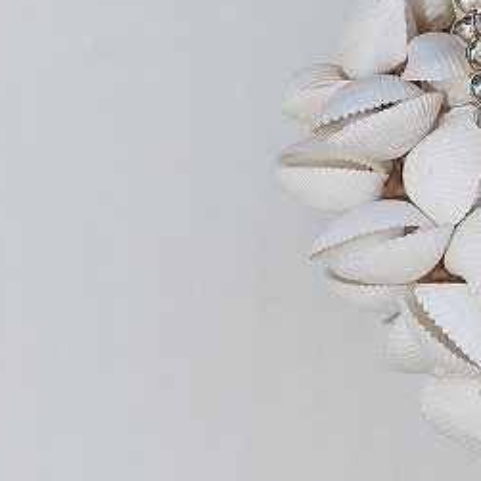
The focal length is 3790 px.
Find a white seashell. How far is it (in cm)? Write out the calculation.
Location: (382, 244)
Opposite edges: (309, 250), (449, 238)
Size in the image = √((449 - 309)² + (250 - 238)²) = 141 px
Real size ≈ 3.5 cm
Depth = focal length × real size / size in the image = 3790 × 3.5 / 141 = 94.1 cm
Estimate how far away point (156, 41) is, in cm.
104.8
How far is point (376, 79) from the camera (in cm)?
93.8
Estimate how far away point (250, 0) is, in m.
1.057
